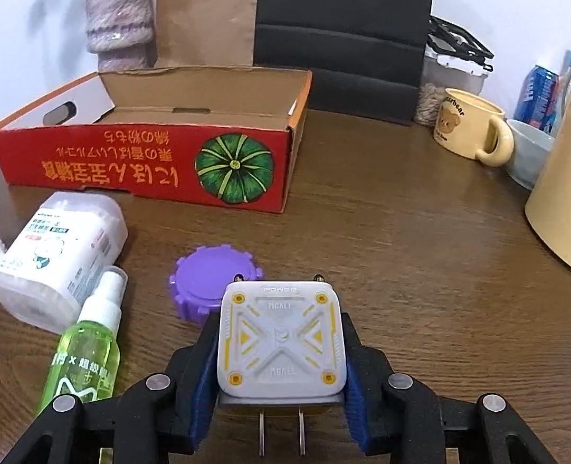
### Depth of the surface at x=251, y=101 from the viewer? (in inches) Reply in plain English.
The range from the camera to the surface at x=251, y=101 is 16.1 inches.

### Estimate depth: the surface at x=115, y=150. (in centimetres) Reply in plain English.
The camera is separated from the surface at x=115, y=150 by 22.5 centimetres.

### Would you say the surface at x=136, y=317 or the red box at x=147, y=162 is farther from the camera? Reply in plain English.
In this photo, of the surface at x=136, y=317 and the red box at x=147, y=162, the more distant one is the red box at x=147, y=162.

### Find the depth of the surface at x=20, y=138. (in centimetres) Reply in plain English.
Seen from the camera, the surface at x=20, y=138 lies at a depth of 22.2 centimetres.

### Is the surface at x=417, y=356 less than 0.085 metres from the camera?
No.

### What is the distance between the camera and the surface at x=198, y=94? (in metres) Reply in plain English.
The surface at x=198, y=94 sits 0.409 metres from the camera.

